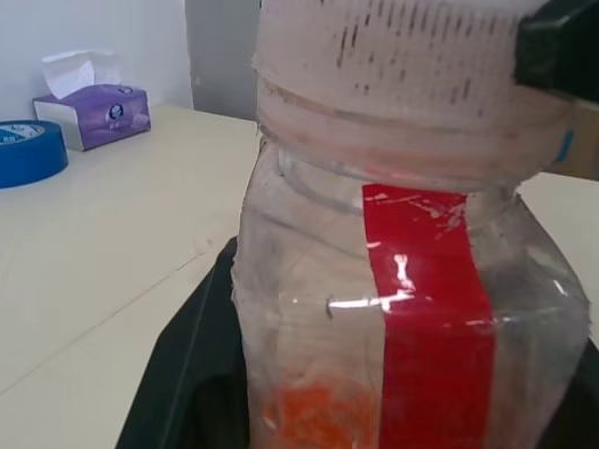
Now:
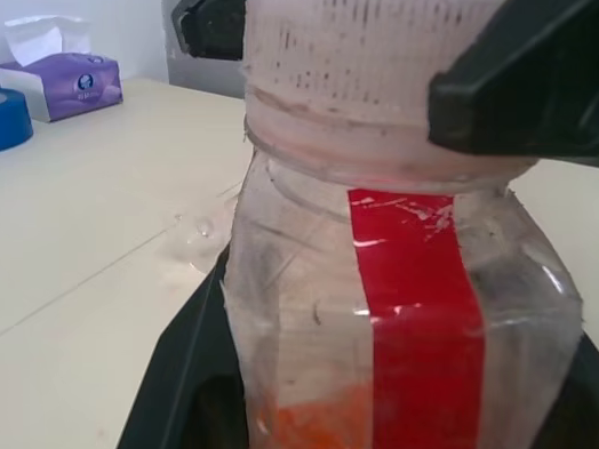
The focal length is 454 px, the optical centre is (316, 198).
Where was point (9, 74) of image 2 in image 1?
[46, 107]
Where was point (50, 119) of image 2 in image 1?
[84, 148]
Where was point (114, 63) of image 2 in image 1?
[143, 92]
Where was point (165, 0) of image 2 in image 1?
[189, 30]
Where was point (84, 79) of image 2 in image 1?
[114, 109]
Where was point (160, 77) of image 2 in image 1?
[185, 103]
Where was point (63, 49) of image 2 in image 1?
[95, 81]
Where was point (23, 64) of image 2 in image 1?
[59, 97]
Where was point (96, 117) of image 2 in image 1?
[126, 145]
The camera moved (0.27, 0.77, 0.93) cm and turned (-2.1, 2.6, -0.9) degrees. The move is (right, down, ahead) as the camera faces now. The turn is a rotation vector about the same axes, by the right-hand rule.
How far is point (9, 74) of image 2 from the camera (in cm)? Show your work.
Same point in image 1: (46, 107)
Lens distortion: small
Corrected for the turn = (46, 107) rotated by (2.1, -2.6, 0.9) degrees = (17, 82)
Shift in x = 17 - 9 = 8 px, too small to triangulate
Depth ≈ 55.8 cm
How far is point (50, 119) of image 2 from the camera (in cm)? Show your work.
Same point in image 1: (84, 148)
Lens distortion: small
Corrected for the turn = (84, 148) rotated by (2.1, -2.6, 0.9) degrees = (57, 126)
Shift in x = 57 - 50 = 7 px, too small to triangulate
Depth ≈ 55.9 cm
